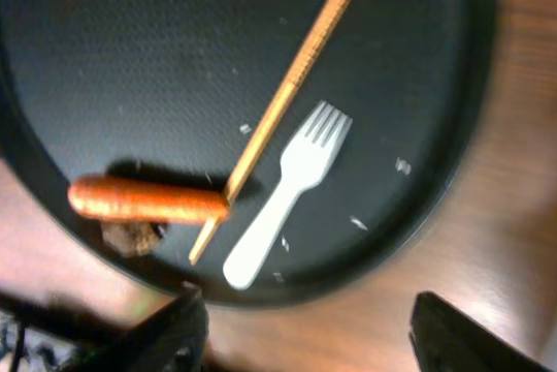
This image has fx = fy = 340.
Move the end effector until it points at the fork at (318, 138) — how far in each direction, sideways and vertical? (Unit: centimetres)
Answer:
0.5 cm right, 1.0 cm up.
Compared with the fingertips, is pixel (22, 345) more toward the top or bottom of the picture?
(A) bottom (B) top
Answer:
A
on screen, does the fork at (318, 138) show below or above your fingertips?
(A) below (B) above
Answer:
B
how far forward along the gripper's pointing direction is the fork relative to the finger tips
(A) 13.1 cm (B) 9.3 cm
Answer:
A
